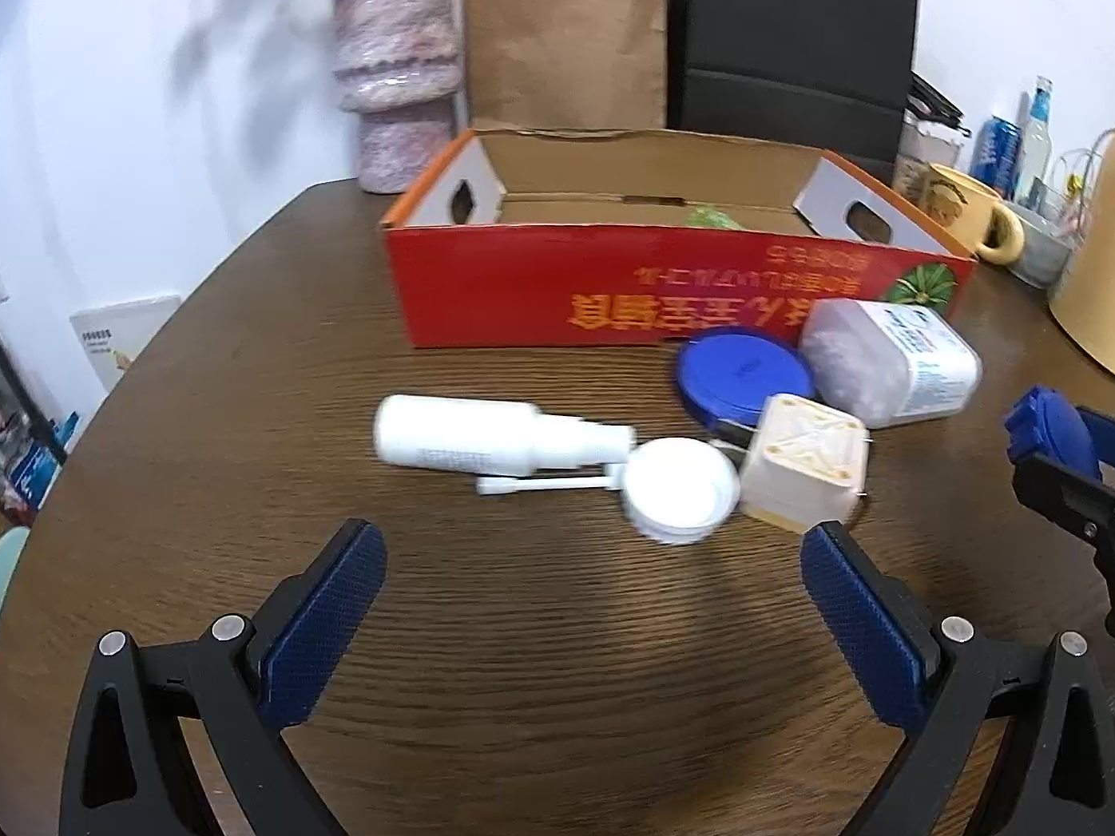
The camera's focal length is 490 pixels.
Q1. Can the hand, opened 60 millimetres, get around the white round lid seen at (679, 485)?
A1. Yes.

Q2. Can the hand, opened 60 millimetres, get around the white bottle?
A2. Yes.

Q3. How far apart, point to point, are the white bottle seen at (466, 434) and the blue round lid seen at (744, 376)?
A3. ~125 millimetres

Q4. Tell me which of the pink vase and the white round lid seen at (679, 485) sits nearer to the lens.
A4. The white round lid is closer.

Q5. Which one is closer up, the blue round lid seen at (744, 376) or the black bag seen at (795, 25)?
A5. The blue round lid sits closer.

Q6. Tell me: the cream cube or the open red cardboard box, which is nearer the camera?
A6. The cream cube is in front.

